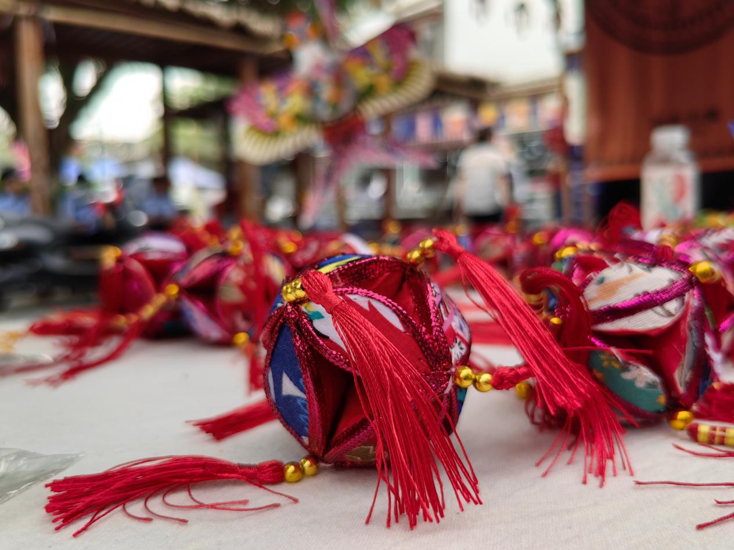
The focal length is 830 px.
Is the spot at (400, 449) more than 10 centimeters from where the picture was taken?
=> yes
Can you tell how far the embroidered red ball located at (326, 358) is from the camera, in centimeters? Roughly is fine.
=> 26 centimeters
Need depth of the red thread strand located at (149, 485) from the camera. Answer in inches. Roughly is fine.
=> 10 inches
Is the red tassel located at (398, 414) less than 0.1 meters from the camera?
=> no
